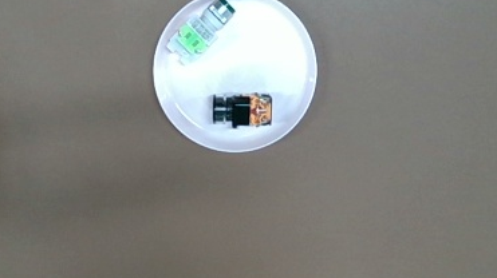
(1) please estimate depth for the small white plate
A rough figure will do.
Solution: 59 centimetres
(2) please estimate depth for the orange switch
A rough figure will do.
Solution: 59 centimetres
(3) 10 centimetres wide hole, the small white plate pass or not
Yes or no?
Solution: no
